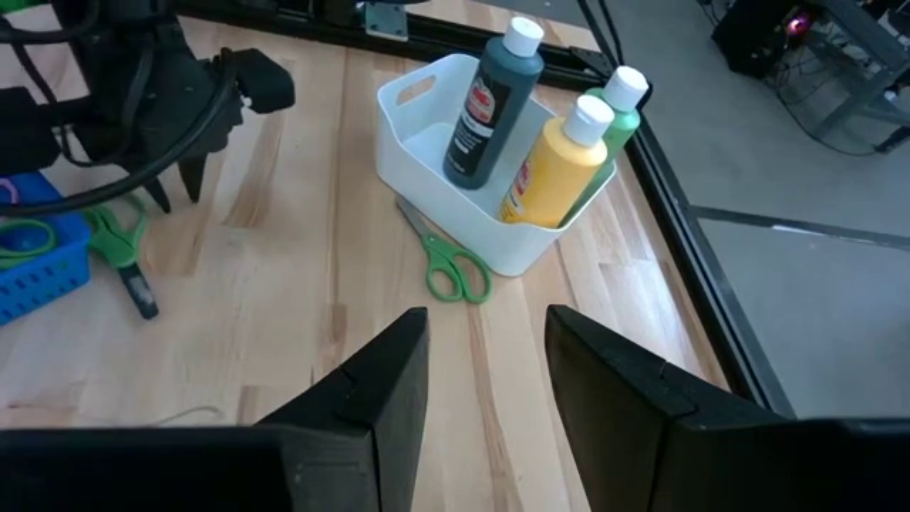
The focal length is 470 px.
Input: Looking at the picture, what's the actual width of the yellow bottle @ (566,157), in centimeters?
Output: 4.5 centimetres
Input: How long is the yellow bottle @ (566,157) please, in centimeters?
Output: 9.9 centimetres
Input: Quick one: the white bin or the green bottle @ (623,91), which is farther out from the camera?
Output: the white bin
